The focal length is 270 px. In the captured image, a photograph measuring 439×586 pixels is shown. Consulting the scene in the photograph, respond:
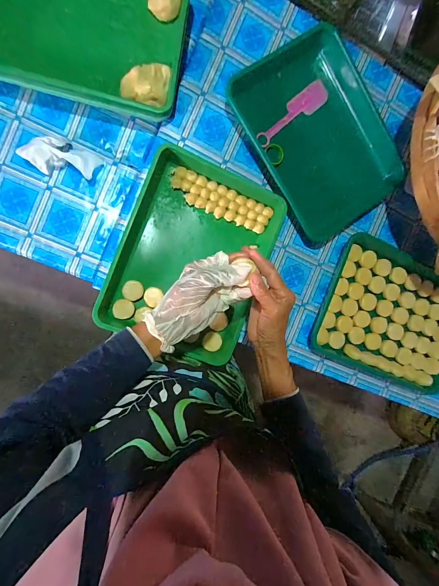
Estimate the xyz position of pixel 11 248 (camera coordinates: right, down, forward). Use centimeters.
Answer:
(-40.7, -8.6, 53.5)

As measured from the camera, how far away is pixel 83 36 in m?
0.516

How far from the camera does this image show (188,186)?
0.537 meters

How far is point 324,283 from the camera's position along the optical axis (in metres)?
0.612

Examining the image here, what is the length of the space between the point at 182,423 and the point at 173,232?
382 millimetres

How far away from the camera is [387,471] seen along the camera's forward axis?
1.468m

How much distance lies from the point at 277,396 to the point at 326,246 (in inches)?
14.56

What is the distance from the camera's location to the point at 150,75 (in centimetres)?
50.5

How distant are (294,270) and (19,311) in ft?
3.739

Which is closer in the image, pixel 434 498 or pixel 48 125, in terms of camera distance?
pixel 48 125

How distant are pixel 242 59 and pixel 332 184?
31.3cm

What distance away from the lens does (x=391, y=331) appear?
0.635 m

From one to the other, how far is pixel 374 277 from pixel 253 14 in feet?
1.965

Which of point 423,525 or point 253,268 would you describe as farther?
point 423,525

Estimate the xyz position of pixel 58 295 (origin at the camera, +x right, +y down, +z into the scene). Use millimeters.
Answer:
(-676, 8, 1148)

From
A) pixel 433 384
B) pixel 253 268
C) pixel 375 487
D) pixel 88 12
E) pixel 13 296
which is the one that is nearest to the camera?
pixel 253 268

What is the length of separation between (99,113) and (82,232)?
0.236 metres

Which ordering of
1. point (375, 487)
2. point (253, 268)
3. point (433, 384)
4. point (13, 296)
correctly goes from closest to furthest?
point (253, 268), point (433, 384), point (13, 296), point (375, 487)

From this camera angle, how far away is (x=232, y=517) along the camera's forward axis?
18.6 centimetres

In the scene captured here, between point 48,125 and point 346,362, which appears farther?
point 346,362

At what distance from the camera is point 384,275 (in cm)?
62.1

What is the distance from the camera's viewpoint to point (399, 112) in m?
0.623

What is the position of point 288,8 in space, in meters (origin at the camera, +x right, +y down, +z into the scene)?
(0.143, -0.585, 0.564)
